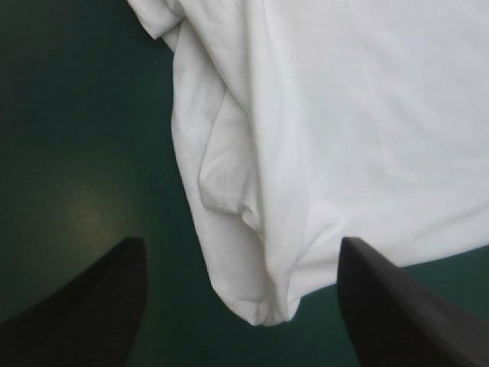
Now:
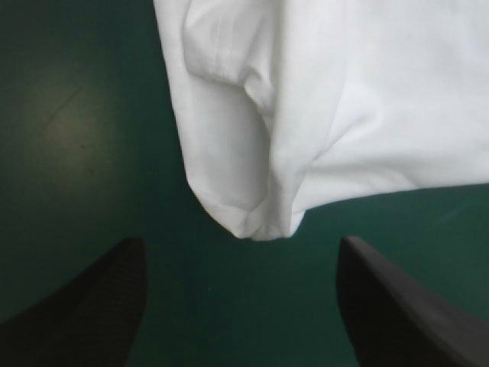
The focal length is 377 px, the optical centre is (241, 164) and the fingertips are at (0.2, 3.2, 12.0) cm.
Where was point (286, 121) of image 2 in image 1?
[271, 238]
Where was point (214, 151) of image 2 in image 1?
[228, 261]
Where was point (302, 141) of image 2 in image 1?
[284, 250]
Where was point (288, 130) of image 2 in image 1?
[274, 244]
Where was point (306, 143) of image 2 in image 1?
[288, 251]
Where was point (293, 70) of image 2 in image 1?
[271, 205]
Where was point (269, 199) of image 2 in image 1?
[270, 293]
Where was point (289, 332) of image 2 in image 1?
out of view
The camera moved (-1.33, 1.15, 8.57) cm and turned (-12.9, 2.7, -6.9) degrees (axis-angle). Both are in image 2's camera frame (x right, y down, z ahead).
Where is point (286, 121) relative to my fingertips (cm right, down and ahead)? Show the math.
Same point in image 1: (271, 238)
Lens distortion: small
Corrected for the turn = (271, 238) rotated by (12.9, -2.7, 6.9) degrees = (249, 154)
Disparity in x = 249 - 286 = -37 px
Pixels from centre = 249 - 241 = 8 px
Depth = (focal length * move right - pixels from centre * move ahead) / disparity = (377 * (-1.33) - 8 * 8.57) / (-37) = (-501.41 - 68.56) / (-37) = -569.97 / (-37) = 15.4 cm
Right of the camera = (x - centre x) * depth / focal length = (286 - 241) * 15.4 / 377 = 1.8 cm
Down from the camera = (y - centre y) * depth / focal length = (121 - 164) * 15.4 / 377 = -1.8 cm
Offset = (right, down, depth) - fingertips = (1.8, -1.8, 15.4) - (0.2, 3.2, 12.0) = (1.6, -5.0, 3.4) cm
Would closing now pinch that exact spot? no
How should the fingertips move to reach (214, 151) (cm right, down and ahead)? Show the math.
Same point in image 1: (228, 261)
Lens distortion: small
Corrected for the turn = (228, 261) rotated by (12.9, -2.7, 6.9) degrees = (205, 171)
Disparity in y = 171 - 151 = 20 px
Pixels from centre = 171 - 164 = 7 px
Depth = (focal length * move down - pixels from centre * move ahead) / disparity = (377 * 1.15 - 7 * 8.57) / 20 = (433.55 - 59.99) / 20 = 373.56 / 20 = 18.7 cm
Right of the camera = (x - centre x) * depth / focal length = (214 - 241) * 18.7 / 377 = -1.3 cm
Down from the camera = (y - centre y) * depth / focal length = (151 - 164) * 18.7 / 377 = -0.6 cm
Offset = (right, down, depth) - fingertips = (-1.3, -0.6, 18.7) - (0.2, 3.2, 12.0) = (-1.5, -3.8, 6.7) cm
Would closing now pinch that exact spot? no
